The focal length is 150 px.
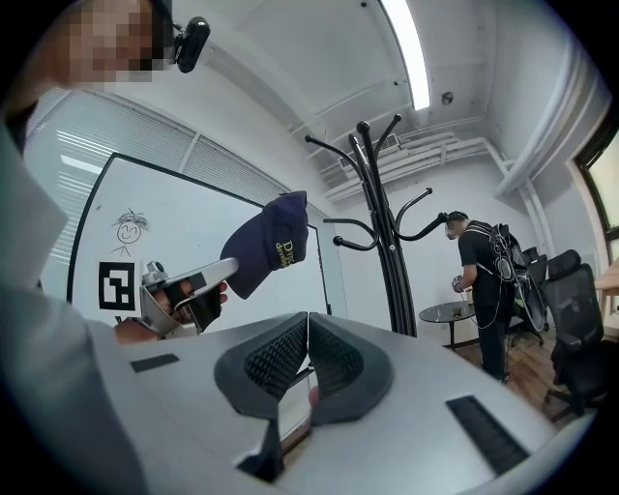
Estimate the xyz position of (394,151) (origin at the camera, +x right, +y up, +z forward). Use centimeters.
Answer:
(121.9, 137.2, 174.0)

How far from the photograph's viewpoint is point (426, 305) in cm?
162.0

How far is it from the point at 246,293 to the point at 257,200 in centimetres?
115.8

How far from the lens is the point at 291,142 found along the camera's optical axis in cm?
202.5

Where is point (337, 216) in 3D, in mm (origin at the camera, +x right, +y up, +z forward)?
(505, 555, 2678)

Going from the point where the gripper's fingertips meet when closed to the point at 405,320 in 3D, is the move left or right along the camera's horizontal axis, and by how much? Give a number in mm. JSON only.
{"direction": "right", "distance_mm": 205}

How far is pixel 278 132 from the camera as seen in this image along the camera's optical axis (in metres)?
1.792

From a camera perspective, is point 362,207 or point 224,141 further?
point 362,207

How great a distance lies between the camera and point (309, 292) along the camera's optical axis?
850 millimetres

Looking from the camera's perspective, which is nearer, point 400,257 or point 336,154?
point 400,257

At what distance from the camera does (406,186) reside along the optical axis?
2.066 metres

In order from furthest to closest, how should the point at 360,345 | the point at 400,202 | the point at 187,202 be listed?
the point at 400,202 > the point at 187,202 > the point at 360,345

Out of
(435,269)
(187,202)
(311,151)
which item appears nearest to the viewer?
(187,202)

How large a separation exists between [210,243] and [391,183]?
2.703 metres

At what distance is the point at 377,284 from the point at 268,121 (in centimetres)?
280.4

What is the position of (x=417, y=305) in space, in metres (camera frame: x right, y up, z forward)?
(1.484, -0.820, 1.684)

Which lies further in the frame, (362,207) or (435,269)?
(362,207)

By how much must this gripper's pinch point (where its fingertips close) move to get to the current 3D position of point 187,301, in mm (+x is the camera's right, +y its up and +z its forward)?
(-154, -20, 46)

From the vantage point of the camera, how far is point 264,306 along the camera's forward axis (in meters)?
0.596

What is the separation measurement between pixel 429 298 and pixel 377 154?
2151 mm

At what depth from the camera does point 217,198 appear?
54.7cm

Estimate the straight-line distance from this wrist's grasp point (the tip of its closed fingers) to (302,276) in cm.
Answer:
74.3

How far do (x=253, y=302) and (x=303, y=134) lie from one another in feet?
8.211

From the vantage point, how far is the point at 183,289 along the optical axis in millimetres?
149

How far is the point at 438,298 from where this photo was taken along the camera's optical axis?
154.6cm

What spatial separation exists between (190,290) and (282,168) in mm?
1855

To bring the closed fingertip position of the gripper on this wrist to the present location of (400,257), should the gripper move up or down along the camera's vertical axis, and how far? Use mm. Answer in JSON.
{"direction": "up", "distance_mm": 27}
